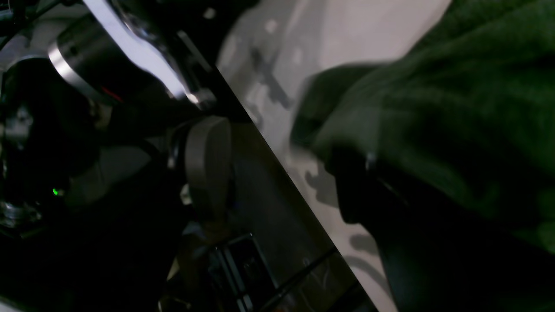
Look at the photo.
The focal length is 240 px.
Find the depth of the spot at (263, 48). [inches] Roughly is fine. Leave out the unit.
11
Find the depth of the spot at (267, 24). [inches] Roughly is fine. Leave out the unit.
10
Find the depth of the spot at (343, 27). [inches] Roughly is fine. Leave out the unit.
7
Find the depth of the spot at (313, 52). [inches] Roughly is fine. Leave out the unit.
9
